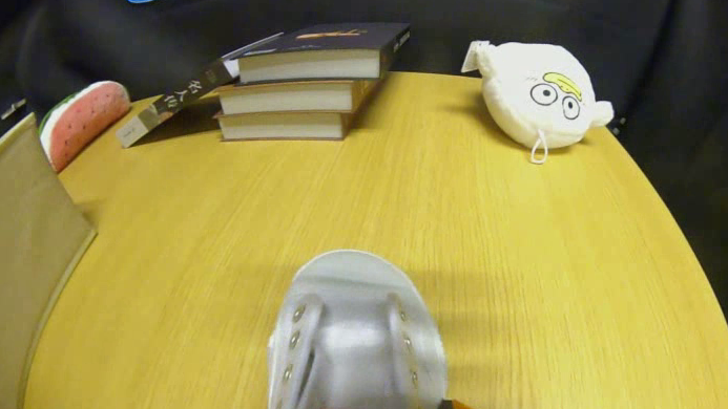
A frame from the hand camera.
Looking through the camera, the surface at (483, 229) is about 27.0 cm away.
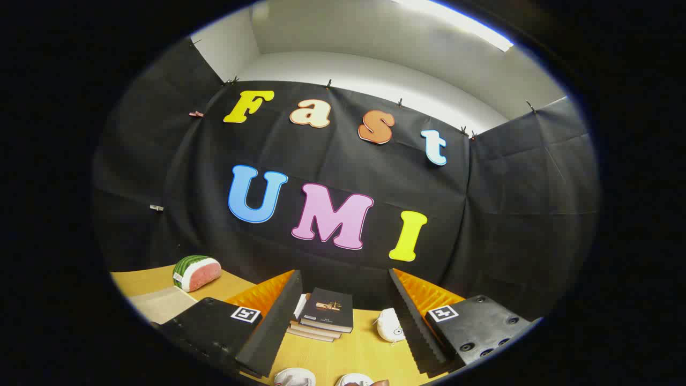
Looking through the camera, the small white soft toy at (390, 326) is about 42.3 cm away.
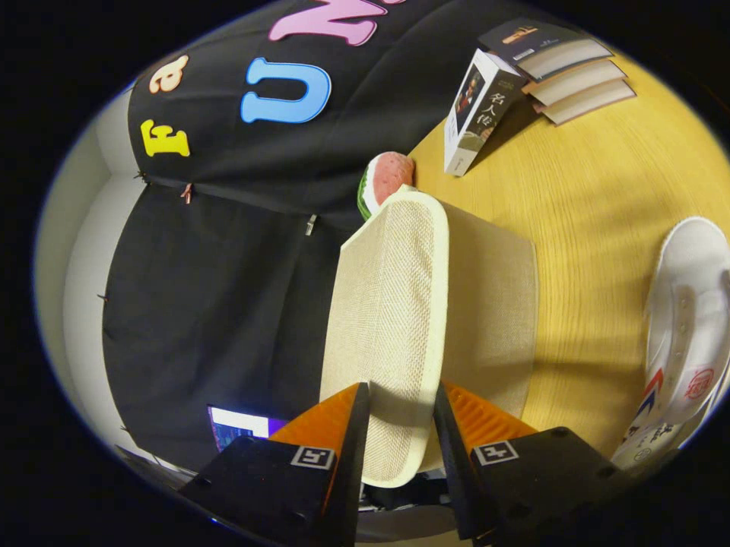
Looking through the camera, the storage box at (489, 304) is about 17.8 cm away.
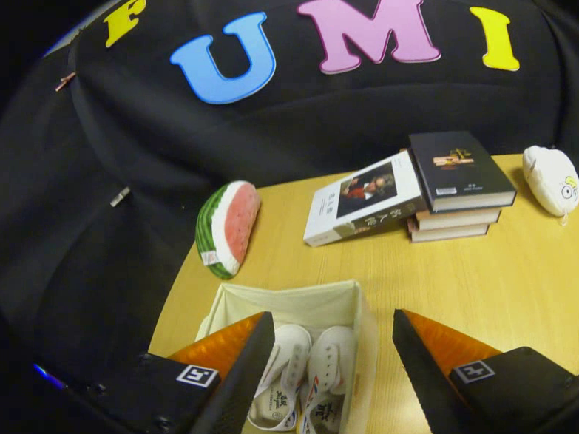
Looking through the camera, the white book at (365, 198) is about 45.7 cm away.
